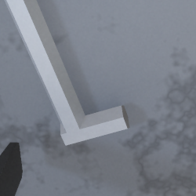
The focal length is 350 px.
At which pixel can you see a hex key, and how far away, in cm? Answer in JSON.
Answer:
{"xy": [59, 75], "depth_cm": 10.0}

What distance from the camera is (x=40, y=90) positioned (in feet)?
0.36

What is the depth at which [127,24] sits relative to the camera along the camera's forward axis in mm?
98

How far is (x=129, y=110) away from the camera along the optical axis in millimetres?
111

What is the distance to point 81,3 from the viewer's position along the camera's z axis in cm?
9.6

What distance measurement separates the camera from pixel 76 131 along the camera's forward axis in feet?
0.35
